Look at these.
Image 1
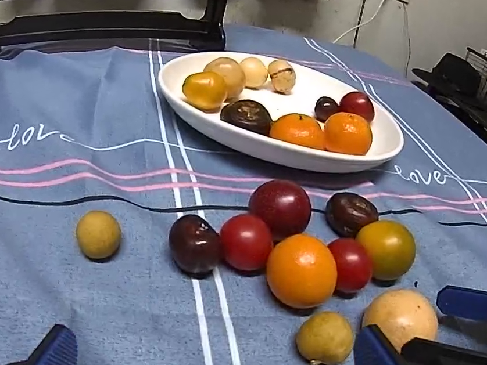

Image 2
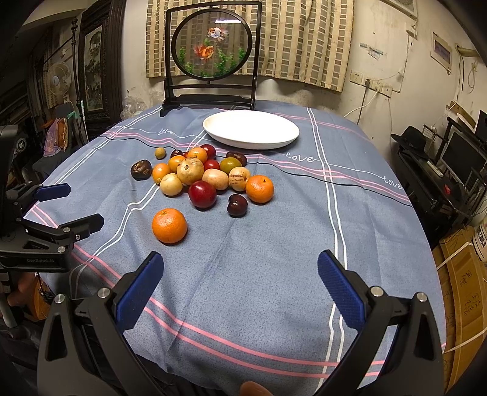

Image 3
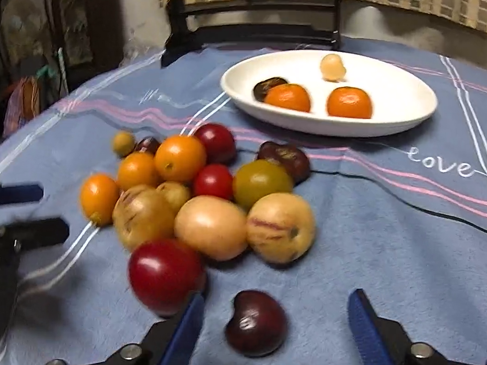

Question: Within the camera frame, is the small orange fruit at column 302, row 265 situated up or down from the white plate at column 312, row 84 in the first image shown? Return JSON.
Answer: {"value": "down"}

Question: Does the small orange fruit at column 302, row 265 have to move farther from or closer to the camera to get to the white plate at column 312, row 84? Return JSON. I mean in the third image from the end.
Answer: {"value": "farther"}

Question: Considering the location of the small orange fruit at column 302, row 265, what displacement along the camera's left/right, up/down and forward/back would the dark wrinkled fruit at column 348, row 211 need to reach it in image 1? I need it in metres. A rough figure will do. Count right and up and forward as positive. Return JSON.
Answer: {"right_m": -0.05, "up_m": -0.03, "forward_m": -0.06}

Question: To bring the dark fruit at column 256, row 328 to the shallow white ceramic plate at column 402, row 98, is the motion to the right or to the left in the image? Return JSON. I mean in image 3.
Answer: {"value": "right"}

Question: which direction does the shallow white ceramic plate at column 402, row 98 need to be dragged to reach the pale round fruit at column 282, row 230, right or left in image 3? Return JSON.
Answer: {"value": "left"}

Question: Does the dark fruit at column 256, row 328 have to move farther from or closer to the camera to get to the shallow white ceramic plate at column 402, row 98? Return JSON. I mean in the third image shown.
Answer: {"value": "farther"}

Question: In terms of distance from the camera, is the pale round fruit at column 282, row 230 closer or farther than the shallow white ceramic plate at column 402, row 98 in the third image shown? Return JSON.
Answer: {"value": "closer"}

